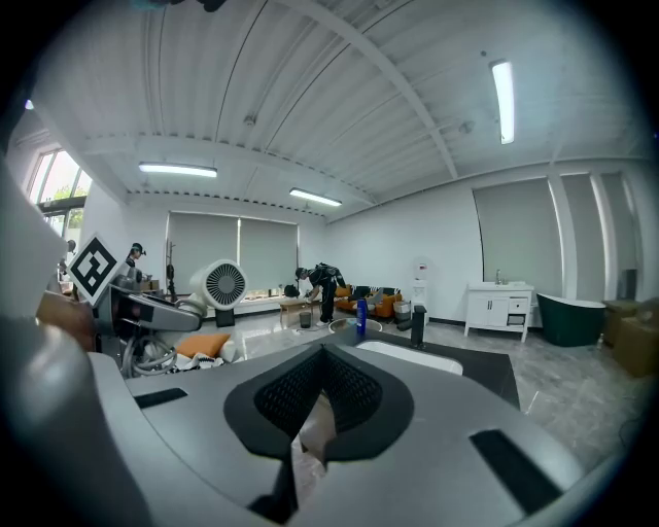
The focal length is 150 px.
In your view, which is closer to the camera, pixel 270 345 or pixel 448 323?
pixel 270 345

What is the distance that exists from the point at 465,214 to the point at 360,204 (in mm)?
2343

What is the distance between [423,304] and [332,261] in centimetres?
287.9

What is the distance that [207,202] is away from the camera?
2.854 m

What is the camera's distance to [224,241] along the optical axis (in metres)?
3.276

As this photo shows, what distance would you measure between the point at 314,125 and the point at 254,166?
1.215 metres

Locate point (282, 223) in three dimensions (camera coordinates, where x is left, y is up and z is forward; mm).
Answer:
(1204, 1198, 4075)

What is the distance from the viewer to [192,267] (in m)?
2.850

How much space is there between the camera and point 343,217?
167.16 inches

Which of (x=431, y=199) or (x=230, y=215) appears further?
(x=230, y=215)

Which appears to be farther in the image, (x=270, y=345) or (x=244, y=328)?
(x=244, y=328)

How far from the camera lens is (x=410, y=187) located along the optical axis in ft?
8.919

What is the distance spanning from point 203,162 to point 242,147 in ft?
2.372

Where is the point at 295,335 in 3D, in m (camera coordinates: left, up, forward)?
(0.520, -1.107, 2.410)

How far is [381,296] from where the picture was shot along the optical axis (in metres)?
2.557

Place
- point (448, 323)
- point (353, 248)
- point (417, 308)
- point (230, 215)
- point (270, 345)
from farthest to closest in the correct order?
1. point (353, 248)
2. point (230, 215)
3. point (448, 323)
4. point (270, 345)
5. point (417, 308)

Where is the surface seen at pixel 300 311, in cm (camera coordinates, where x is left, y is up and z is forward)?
(64.7, -106.6, 368.1)

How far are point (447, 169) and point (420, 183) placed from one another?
57.6cm

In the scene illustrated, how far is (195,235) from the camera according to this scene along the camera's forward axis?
286.7 cm

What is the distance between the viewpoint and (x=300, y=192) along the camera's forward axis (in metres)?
2.504

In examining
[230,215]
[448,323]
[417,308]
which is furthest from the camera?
[230,215]

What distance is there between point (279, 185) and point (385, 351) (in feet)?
10.479

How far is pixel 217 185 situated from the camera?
246.0 cm
